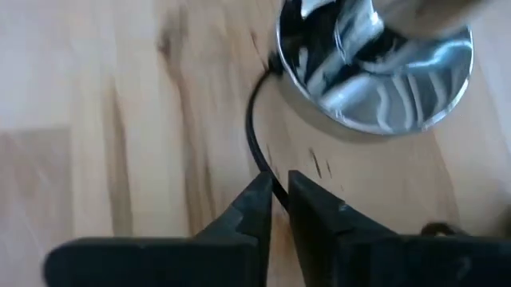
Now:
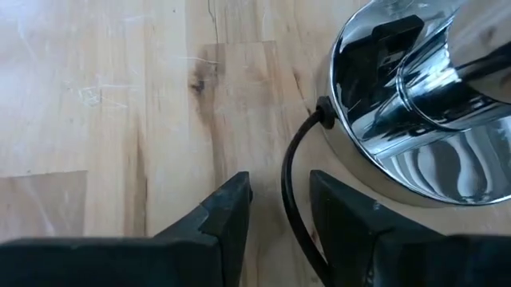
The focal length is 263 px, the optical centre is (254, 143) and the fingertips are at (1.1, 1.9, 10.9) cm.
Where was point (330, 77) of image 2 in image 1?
[277, 32]
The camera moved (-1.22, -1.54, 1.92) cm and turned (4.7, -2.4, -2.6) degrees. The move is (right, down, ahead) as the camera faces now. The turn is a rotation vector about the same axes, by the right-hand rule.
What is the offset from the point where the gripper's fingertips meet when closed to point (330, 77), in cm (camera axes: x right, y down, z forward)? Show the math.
In image 1: (277, 32)
Lens distortion: small
Corrected for the turn = (277, 32) rotated by (-4.7, 2.4, 2.6) degrees = (292, 58)
Parallax in x = 292 - 330 = -38 px
Pixels from centre = 292 - 254 = 38 px
Depth = (focal length · move right - pixels from centre · move ahead) / parallax = (263 · (-1.22) - 38 · 1.92) / (-38) = (-320.86 - 72.96) / (-38) = -393.82 / (-38) = 10.4 cm
Right of the camera = (x - centre x) · depth / focal length = (330 - 254) · 10.4 / 263 = 3.0 cm
Down from the camera = (y - centre y) · depth / focal length = (77 - 143) · 10.4 / 263 = -2.6 cm
From the fingertips = (right, down, depth) - fingertips = (3.0, -2.6, 10.4) - (1.1, 1.9, 10.9) = (1.9, -4.5, -0.5) cm
Between the fingers? no
